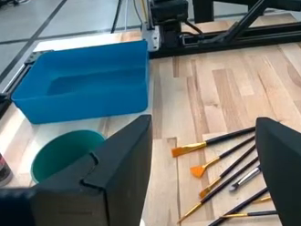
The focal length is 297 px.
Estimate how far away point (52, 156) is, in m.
0.348
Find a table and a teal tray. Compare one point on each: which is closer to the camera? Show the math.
Table: pixel (275, 91), depth ≈ 57.6 cm
Teal tray: pixel (86, 83), depth ≈ 67.7 cm
Depths: 57.6 < 67.7
Answer: table
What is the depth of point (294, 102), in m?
0.544
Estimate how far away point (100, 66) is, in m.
0.701
